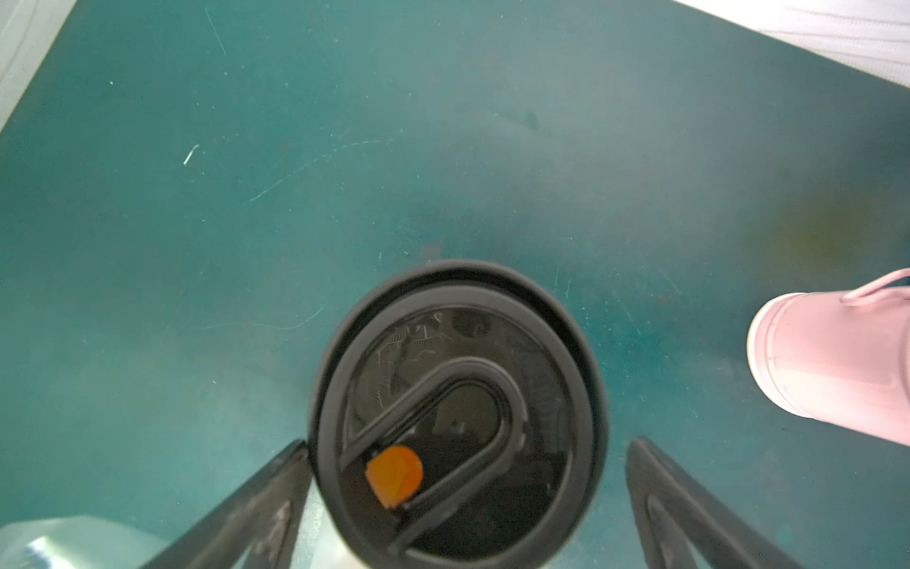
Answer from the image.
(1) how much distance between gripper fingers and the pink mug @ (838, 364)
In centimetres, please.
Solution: 26.5
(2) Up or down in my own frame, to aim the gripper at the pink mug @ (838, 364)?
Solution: down
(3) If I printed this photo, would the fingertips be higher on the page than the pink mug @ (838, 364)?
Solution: no
